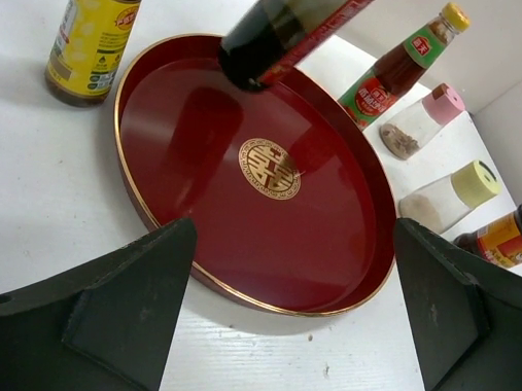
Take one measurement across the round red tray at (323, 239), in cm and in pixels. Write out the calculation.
Physical size: about 28.6 cm
Edge pixels: (139, 55), (368, 299)
Size in the image = sqrt((368 - 139)^2 + (299 - 55)^2) = 335 px
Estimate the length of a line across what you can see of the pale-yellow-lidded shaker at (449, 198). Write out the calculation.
Physical size: about 5.2 cm
Edge pixels: (437, 180), (462, 217)
Size in the image = sqrt((462 - 437)^2 + (217 - 180)^2) = 45 px
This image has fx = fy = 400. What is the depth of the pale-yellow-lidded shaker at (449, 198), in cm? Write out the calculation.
Depth = focal length * physical size / size in the image = 400 * 5.2 / 45 = 46.2 cm
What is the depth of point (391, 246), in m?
0.417
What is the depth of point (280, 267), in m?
0.336
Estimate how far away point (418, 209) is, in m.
0.484
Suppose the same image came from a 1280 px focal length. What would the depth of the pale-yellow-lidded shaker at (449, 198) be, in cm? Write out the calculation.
Depth = focal length * physical size / size in the image = 1280 * 5.2 / 45 = 147.9 cm
